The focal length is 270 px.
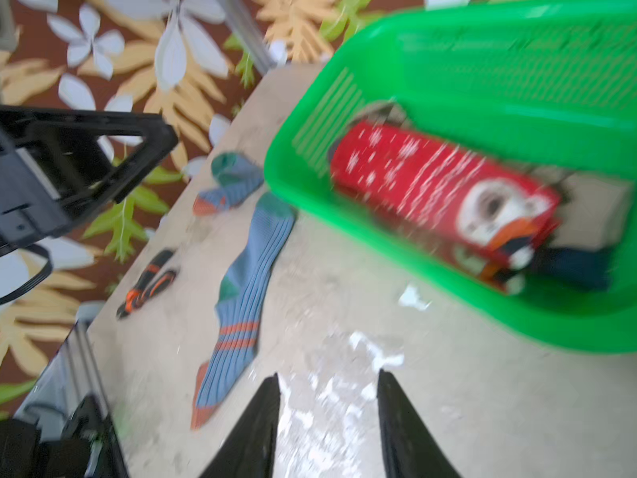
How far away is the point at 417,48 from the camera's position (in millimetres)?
338

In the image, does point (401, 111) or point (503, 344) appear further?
point (401, 111)

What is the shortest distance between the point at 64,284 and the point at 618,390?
829mm

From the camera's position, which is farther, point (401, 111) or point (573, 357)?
point (401, 111)

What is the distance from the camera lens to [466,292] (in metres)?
0.170

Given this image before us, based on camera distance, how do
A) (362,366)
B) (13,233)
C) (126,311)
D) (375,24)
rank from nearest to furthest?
(13,233), (362,366), (375,24), (126,311)

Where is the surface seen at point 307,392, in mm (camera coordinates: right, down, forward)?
(-11, 156, 294)

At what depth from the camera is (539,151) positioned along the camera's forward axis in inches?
10.91

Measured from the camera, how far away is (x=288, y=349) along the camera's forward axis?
0.327 meters

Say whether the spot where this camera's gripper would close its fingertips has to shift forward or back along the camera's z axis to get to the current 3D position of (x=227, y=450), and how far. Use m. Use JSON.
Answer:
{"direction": "back", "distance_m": 0.032}

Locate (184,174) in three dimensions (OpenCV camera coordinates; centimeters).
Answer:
(-32.8, -14.8, 66.7)

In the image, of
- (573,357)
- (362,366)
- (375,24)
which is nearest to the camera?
(573,357)

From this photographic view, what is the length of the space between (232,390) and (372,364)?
18.8 cm

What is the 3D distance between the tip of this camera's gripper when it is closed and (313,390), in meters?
0.222

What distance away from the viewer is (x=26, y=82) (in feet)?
1.466

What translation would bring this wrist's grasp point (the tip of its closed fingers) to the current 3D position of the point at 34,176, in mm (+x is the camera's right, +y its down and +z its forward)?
(-151, -81, 48)

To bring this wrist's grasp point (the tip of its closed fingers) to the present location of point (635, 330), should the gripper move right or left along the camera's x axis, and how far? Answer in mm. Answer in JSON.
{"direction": "right", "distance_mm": 155}

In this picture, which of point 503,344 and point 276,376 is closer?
point 503,344

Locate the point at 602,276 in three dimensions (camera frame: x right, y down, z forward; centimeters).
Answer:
(20.6, 2.5, 18.9)

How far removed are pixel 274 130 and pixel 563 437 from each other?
1.833ft

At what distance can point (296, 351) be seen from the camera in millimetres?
321

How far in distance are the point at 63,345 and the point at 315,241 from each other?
24.55 inches

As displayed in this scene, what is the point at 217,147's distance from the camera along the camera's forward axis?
63.3cm

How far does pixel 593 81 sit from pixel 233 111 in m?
0.687

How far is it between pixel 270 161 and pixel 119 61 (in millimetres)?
431

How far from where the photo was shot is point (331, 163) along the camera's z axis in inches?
13.94

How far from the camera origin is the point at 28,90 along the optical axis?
0.452 metres
